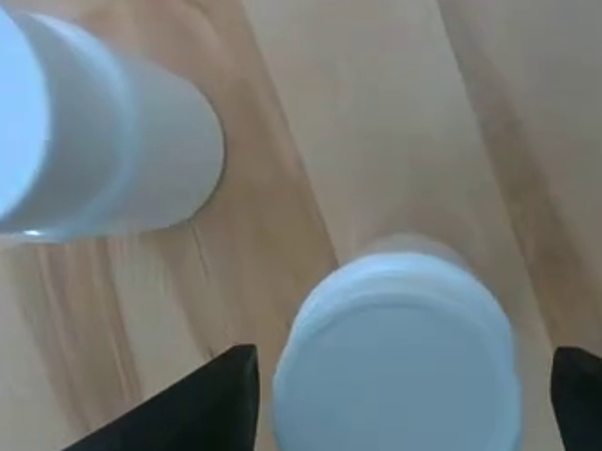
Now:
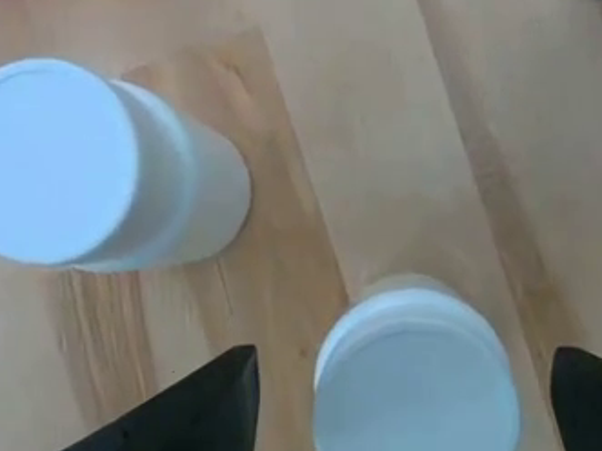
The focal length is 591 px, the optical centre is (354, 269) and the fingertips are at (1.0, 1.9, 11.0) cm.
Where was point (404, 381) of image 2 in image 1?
[380, 365]
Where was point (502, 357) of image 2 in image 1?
[504, 330]
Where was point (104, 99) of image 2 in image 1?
[0, 28]
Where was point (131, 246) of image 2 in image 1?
[64, 210]
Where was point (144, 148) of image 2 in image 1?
[58, 87]
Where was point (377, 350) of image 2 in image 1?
[352, 324]
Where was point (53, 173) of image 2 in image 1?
out of view
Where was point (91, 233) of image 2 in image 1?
[3, 197]
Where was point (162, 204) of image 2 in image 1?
[95, 159]
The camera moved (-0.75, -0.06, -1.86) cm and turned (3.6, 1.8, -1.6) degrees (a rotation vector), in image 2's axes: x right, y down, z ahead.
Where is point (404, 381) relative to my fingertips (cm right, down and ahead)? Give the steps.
Same point in image 1: (380, 365)
Lens distortion: small
Without the rotation = (380, 365) rotated by (-3.6, -1.8, 1.6) degrees = (358, 404)
Disparity in x = 358 - 404 = -46 px
Pixels from centre = 358 - 354 = 4 px
Depth = (focal length * move right - pixels from centre * move ahead) / disparity = (591 * (-0.75) - 4 * (-1.86)) / (-46) = (-443.25 - (-7.44)) / (-46) = -435.81 / (-46) = 9.5 cm
Right of the camera = (x - centre x) * depth / focal length = (404 - 354) * 9.5 / 591 = 0.8 cm
Down from the camera = (y - centre y) * depth / focal length = (381 - 269) * 9.5 / 591 = 1.8 cm
Offset = (right, down, depth) - fingertips = (0.8, 1.8, 9.5) - (1.0, 1.9, 11.0) = (-0.2, -0.1, -1.5) cm
Between the fingers? yes
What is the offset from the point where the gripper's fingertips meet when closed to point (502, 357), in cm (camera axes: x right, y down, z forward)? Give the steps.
Same point in image 1: (504, 330)
Lens distortion: small
Without the rotation = (504, 330) rotated by (-3.6, -1.8, 1.6) degrees = (483, 371)
Disparity in x = 483 - 502 = -19 px
Pixels from centre = 483 - 354 = 129 px
Depth = (focal length * move right - pixels from centre * move ahead) / disparity = (591 * (-0.75) - 129 * (-1.86)) / (-19) = (-443.25 - (-239.94)) / (-19) = -203.31 / (-19) = 10.7 cm
Right of the camera = (x - centre x) * depth / focal length = (502 - 354) * 10.7 / 591 = 2.7 cm
Down from the camera = (y - centre y) * depth / focal length = (357 - 269) * 10.7 / 591 = 1.6 cm
Offset = (right, down, depth) - fingertips = (2.7, 1.6, 10.7) - (1.0, 1.9, 11.0) = (1.7, -0.3, -0.3) cm
Between the fingers? yes
